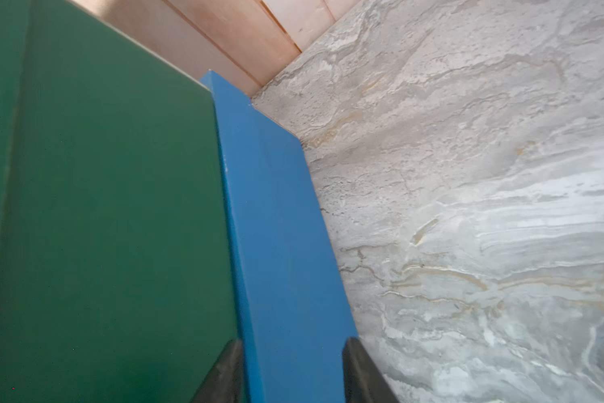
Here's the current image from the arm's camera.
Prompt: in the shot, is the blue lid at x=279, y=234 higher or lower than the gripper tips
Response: Higher.

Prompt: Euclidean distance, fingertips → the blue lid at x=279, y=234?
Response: Around 8.7 cm.

